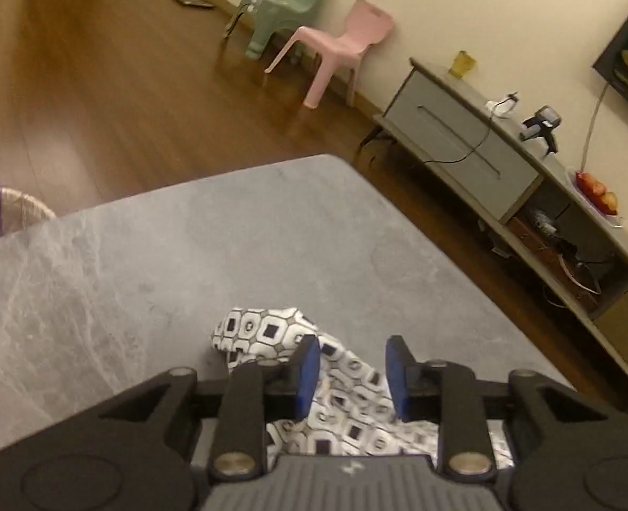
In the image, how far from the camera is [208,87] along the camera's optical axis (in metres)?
1.426

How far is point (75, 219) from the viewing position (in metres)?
0.235

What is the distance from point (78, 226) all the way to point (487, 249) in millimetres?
1495

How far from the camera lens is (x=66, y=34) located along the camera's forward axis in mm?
1298

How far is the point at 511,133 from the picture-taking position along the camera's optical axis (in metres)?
1.183

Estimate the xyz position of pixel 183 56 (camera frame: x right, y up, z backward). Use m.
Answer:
(-0.597, 0.871, -1.538)

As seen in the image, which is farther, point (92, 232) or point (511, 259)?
point (511, 259)

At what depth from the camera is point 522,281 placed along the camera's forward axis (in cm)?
141.8

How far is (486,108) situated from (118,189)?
1.224 metres

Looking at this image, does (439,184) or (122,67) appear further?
(439,184)

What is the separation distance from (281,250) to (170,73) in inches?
55.40

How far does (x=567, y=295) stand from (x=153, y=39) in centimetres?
203.5

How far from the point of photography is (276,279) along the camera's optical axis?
0.281 meters

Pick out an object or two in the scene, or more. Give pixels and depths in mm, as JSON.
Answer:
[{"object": "grey marble table", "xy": [85, 266], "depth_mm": 218}, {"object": "long TV cabinet", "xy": [564, 235], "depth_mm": 1324}]

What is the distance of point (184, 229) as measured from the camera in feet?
0.905

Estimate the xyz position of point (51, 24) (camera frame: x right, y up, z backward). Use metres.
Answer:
(-1.252, 1.049, -1.308)

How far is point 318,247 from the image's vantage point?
0.324 m

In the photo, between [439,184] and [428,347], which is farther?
[439,184]
